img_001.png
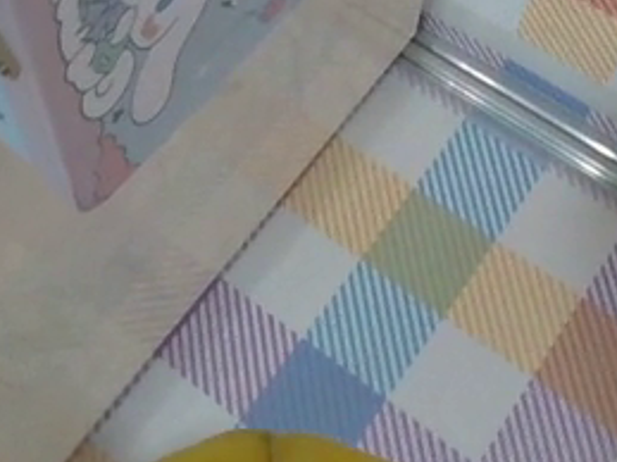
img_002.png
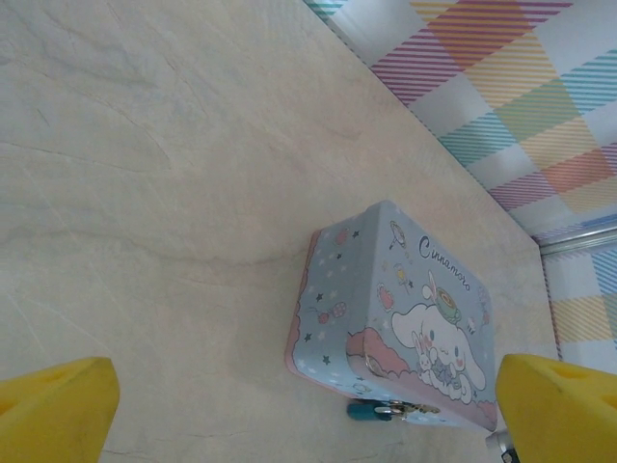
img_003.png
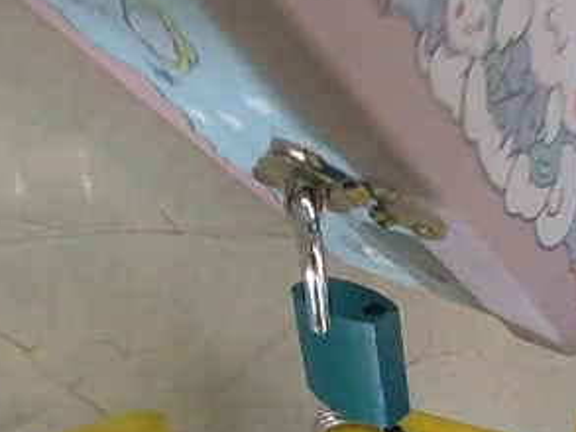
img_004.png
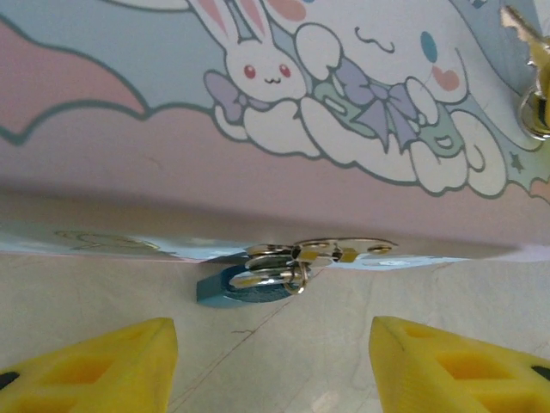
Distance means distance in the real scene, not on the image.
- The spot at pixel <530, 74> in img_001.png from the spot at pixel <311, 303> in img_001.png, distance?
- 29 centimetres
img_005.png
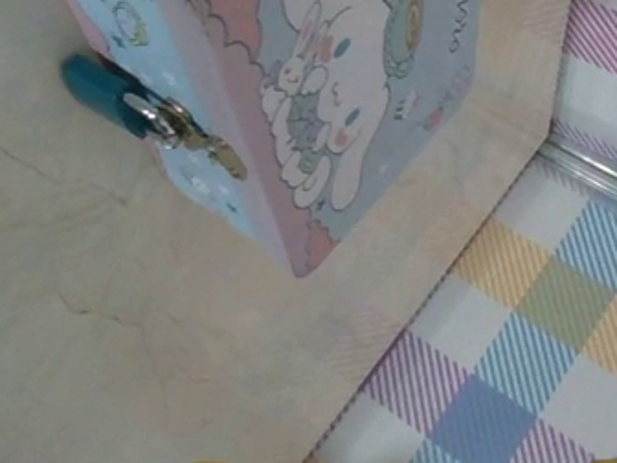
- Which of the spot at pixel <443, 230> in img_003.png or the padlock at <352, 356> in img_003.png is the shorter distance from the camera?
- the spot at pixel <443, 230> in img_003.png
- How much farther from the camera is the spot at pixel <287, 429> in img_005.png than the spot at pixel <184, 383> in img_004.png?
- 52 centimetres
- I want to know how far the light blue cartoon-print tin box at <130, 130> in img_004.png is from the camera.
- 4 centimetres
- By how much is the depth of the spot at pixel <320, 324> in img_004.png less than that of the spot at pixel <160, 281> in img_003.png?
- 5 centimetres
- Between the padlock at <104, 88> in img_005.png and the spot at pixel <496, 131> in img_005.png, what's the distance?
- 49 centimetres
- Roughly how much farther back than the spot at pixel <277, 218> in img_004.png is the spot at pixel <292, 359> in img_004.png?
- 7 centimetres
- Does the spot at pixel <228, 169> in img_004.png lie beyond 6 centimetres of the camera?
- no
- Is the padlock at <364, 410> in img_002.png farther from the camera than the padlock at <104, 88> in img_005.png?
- yes
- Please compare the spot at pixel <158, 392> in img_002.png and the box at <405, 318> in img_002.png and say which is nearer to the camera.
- the spot at pixel <158, 392> in img_002.png
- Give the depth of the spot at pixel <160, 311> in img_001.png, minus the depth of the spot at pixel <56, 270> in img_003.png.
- 53 centimetres
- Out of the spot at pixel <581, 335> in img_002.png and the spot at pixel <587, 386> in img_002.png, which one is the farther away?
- the spot at pixel <581, 335> in img_002.png
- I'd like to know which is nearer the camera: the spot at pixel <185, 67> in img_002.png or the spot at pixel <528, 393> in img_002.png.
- the spot at pixel <528, 393> in img_002.png
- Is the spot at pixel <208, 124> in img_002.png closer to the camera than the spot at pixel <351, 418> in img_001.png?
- yes
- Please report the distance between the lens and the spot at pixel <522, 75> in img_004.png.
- 10 centimetres
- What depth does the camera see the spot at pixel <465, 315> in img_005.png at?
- 83 centimetres
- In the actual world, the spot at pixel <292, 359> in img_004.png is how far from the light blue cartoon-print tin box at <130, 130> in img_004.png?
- 11 centimetres
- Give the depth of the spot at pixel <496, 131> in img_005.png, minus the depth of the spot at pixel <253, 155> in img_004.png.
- 61 centimetres
